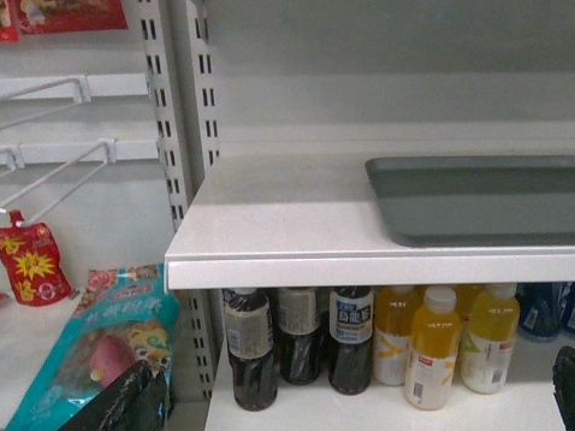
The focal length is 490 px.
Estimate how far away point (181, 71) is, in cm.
74.7
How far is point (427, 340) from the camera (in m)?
0.639
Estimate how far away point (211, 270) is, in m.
0.492
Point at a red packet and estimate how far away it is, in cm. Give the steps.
Pixel: (29, 265)
Edge pixels: (10, 212), (50, 303)
Apparent size = sqrt((50 - 10)^2 + (303 - 212)^2) = 99 px
Real size: about 17.1 cm
Depth = focal length * real size / apparent size = 490 * 17.1 / 99 = 84.6 cm
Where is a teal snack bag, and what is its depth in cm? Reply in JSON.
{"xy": [96, 348], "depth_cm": 67.9}
